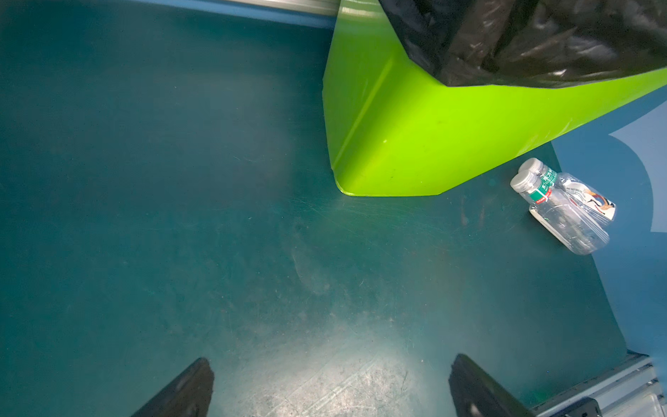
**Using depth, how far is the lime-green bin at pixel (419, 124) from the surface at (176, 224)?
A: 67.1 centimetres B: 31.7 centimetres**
B

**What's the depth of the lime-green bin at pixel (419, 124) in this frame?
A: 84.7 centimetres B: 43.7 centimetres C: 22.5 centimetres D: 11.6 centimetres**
C

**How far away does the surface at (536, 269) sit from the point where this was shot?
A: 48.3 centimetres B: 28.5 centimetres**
A

